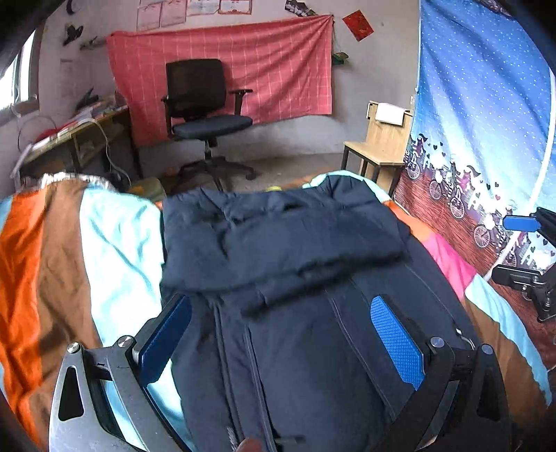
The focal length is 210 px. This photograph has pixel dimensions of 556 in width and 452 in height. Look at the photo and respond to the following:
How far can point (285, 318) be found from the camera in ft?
0.80

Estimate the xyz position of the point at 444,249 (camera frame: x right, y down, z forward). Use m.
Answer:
(0.401, 0.034, 0.408)

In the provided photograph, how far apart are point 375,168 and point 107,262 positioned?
120.4 cm

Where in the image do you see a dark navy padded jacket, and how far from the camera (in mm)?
[295,313], 251 mm

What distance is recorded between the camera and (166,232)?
1.036 feet

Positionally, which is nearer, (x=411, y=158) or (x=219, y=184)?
(x=411, y=158)

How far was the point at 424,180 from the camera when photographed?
0.95 metres

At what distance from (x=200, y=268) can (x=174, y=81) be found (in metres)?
1.44

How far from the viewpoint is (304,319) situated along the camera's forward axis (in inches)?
9.62

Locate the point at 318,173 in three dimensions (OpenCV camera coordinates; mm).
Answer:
(339, -557, 1820)

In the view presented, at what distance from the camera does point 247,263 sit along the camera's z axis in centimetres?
27.5

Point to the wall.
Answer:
(265, 10)

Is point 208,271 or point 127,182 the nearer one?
point 208,271

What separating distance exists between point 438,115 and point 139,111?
1.91 metres

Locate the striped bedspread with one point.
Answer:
[70,264]

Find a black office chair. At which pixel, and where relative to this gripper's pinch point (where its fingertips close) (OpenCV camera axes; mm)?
(205,115), offset (-562, -942, 1218)

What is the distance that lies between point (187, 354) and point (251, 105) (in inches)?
71.67

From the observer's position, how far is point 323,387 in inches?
6.88

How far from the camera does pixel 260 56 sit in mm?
1265

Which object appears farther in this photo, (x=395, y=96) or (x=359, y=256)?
(x=395, y=96)

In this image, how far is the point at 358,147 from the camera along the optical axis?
1.20 metres
